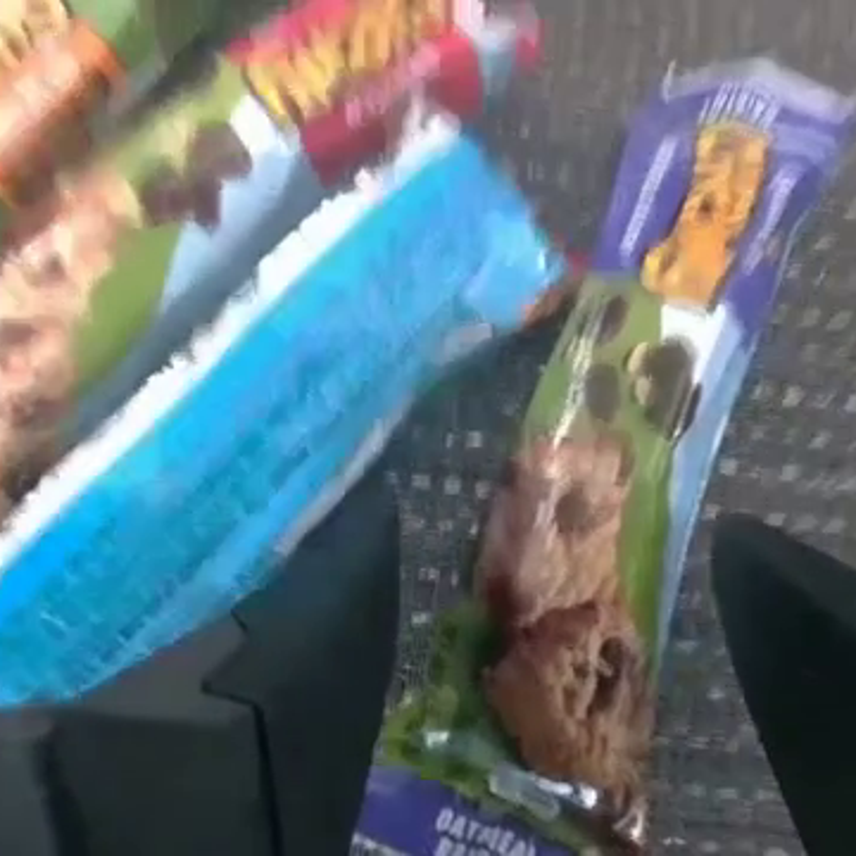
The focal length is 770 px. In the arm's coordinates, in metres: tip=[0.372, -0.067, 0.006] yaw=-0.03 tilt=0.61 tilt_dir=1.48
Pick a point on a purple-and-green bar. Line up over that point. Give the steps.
Purple-and-green bar: at (628, 452)
Going straight down, the gripper lands at: (570, 557)
Error right in the image ≈ 0.007 m
Error up in the image ≈ 0.013 m
Image right, in the arm's axes = (cos(yaw), sin(yaw)) = (cos(-0.03), sin(-0.03)) = (1.000, -0.030)
Image up, in the arm's axes = (-sin(yaw), cos(yaw)) = (0.030, 1.000)
Move = error right × image right + error up × image up = 0.007 × (1.000, -0.030) + 0.013 × (0.030, 1.000) = (0.007, 0.013) m
New position = tip + move = (0.372, -0.067) + (0.007, 0.013) = (0.379, -0.054) m
Length of the move = √(0.007² + 0.013²) = 0.015 m
Lined up before the move (within 0.02 m)? 0.015 < 0.02, so yes
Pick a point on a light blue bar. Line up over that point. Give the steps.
Light blue bar: at (215, 464)
Going straight down, the gripper lands at: (570, 557)
Error right in the image ≈ -0.046 m
Error up in the image ≈ 0.010 m
Image right, in the arm's axes = (cos(yaw), sin(yaw)) = (cos(-0.03), sin(-0.03)) = (1.000, -0.030)
Image up, in the arm's axes = (-sin(yaw), cos(yaw)) = (0.030, 1.000)
Move = error right × image right + error up × image up = -0.046 × (1.000, -0.030) + 0.010 × (0.030, 1.000) = (-0.046, 0.011) m
New position = tip + move = (0.372, -0.067) + (-0.046, 0.011) = (0.326, -0.056) m
Length of the move = √((-0.046)² + 0.011²) = 0.047 m
Lined up before the move (within 0.02 m)? 0.047 ≥ 0.02, so no
